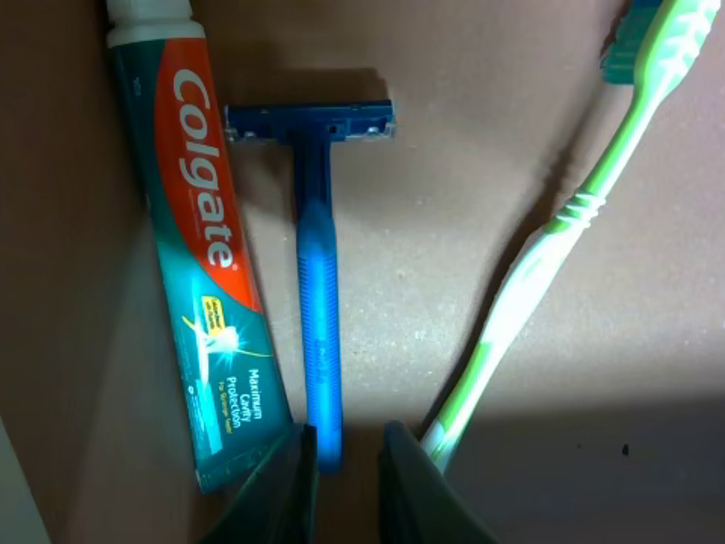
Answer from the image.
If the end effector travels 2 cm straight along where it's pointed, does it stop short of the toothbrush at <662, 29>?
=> Yes.
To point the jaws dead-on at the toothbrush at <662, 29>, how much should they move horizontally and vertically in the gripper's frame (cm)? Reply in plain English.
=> Centering the claw on the toothbrush at <662, 29> means moving it 7.4 cm right and 7.3 cm up.
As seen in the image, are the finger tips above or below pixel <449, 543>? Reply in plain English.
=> The finger tips appear above pixel <449, 543> in the image.
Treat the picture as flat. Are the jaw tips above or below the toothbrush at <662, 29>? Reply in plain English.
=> In the picture, the jaw tips are below the toothbrush at <662, 29>.
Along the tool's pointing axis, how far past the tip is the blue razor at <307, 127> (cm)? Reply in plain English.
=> Counting only the direction the gripper points, the blue razor is ahead of the jaw tips by 5.3 cm.
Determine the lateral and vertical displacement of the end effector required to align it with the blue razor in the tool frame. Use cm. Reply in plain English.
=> To line the gripper up with the blue razor, it should move 0.6 cm left and 5.1 cm up.
